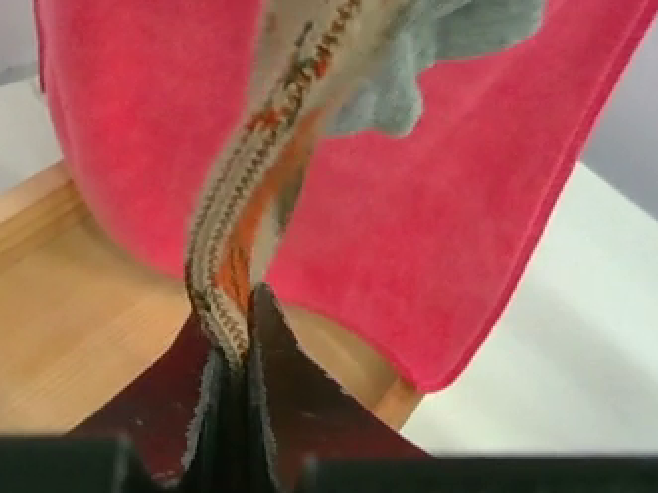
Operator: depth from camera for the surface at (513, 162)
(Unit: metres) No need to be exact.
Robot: 0.35 metres
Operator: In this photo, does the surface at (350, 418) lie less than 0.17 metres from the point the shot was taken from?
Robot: yep
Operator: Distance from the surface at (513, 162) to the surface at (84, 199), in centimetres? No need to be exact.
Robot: 22 centimetres
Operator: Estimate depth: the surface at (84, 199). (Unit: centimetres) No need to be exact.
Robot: 40 centimetres
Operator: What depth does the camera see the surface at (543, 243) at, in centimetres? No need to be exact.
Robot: 62 centimetres
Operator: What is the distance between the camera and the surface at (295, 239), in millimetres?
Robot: 413 millimetres
